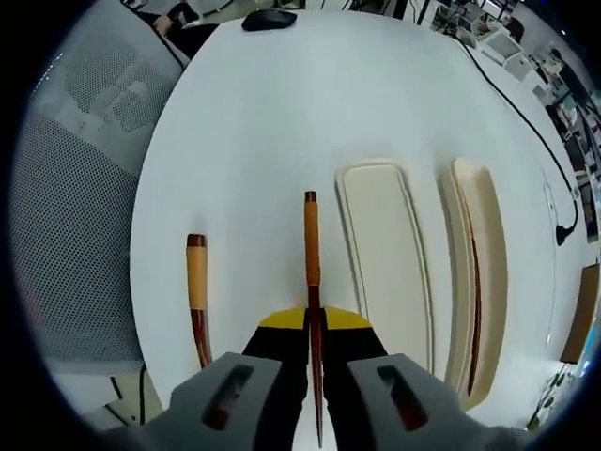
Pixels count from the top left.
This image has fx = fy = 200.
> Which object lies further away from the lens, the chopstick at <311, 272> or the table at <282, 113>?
The table
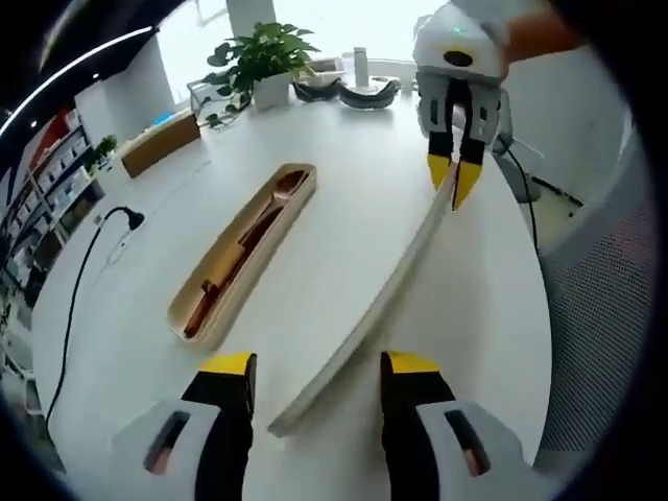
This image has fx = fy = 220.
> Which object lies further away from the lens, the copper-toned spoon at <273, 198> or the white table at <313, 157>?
The white table
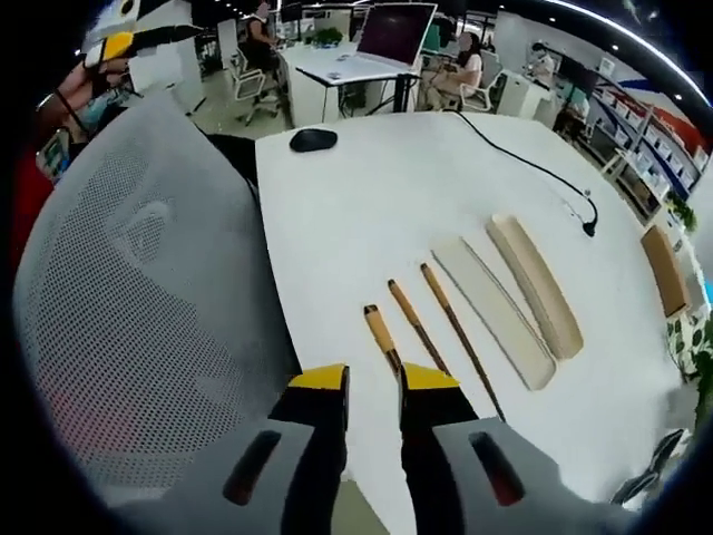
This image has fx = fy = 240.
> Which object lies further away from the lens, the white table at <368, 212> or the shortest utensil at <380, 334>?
The white table
